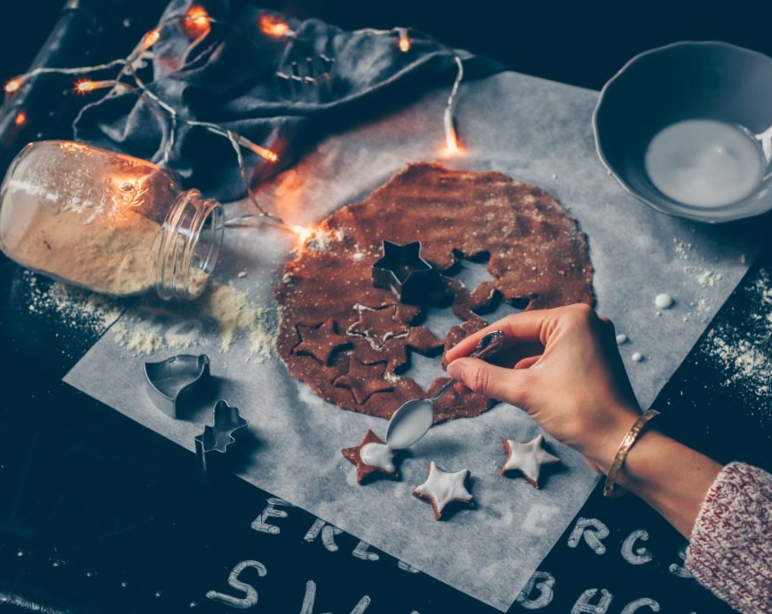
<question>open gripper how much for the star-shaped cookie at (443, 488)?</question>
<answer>0.040 m.</answer>
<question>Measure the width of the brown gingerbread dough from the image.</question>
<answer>0.240 m.</answer>
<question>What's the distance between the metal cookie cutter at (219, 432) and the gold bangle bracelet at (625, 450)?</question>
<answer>0.283 m.</answer>
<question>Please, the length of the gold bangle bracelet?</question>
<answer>0.064 m.</answer>
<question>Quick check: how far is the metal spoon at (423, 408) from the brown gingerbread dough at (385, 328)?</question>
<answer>0.078 m.</answer>
